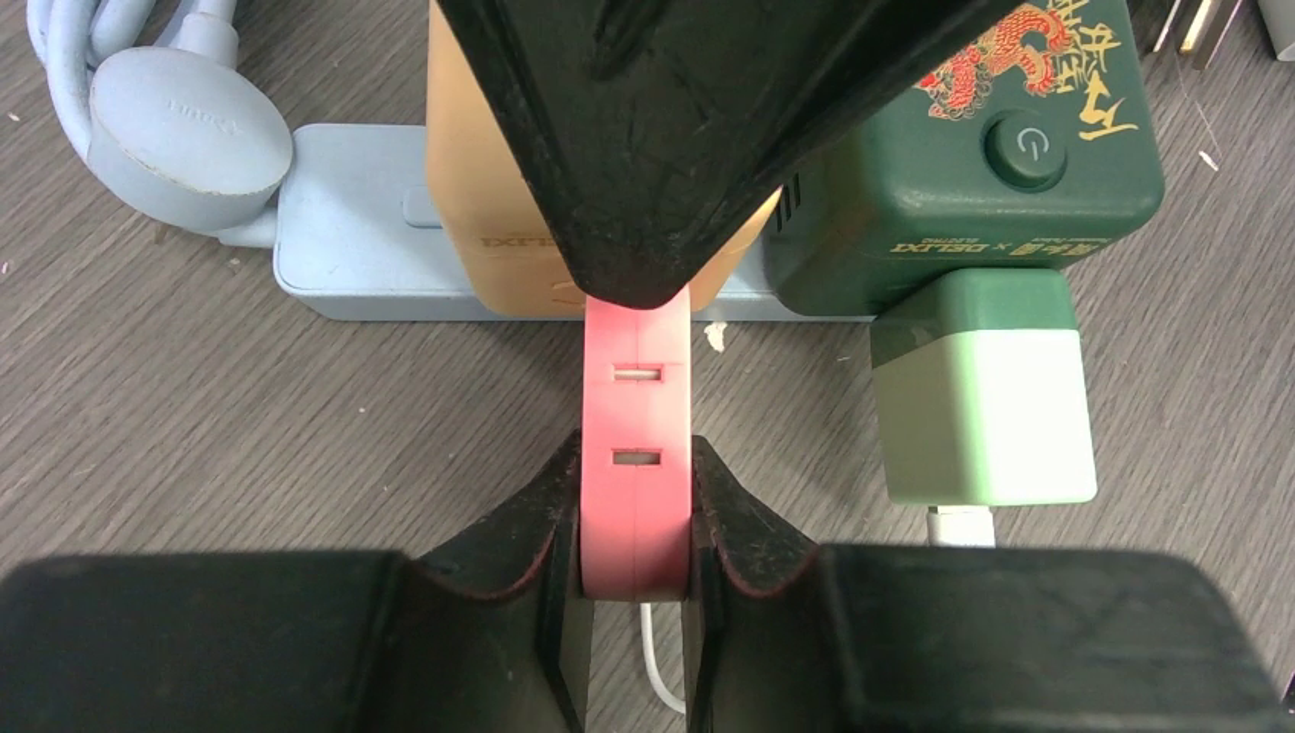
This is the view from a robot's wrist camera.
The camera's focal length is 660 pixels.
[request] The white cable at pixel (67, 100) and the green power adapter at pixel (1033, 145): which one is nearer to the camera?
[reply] the green power adapter
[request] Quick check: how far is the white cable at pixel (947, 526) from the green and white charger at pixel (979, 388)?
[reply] 35 millimetres
